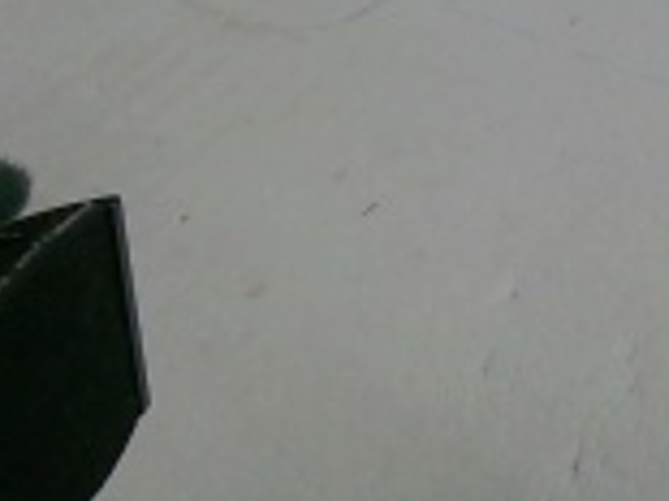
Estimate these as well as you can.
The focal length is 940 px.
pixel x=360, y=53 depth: 0.26 meters
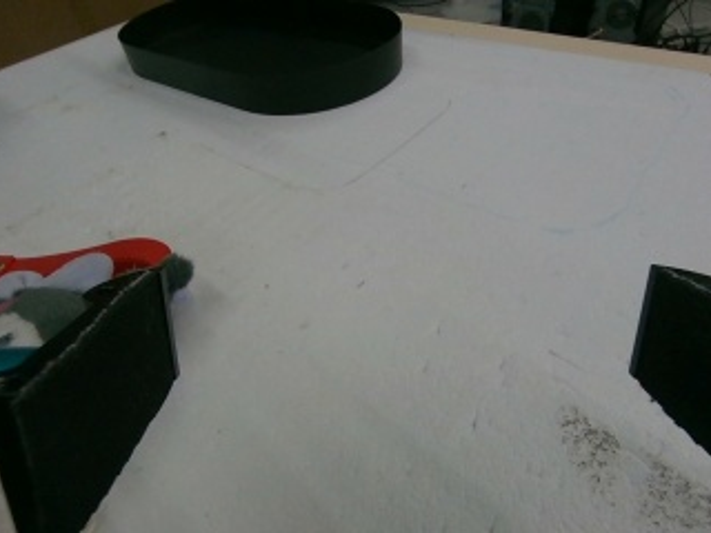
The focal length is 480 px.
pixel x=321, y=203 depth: 0.27 meters
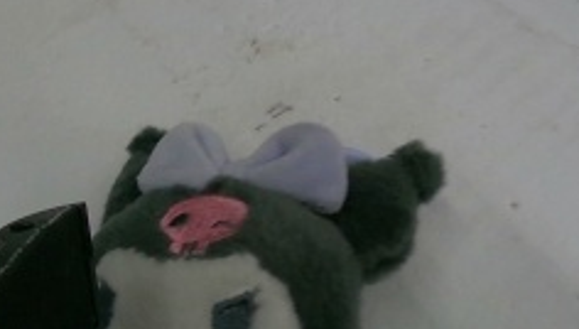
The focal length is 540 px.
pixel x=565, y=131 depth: 0.18 meters
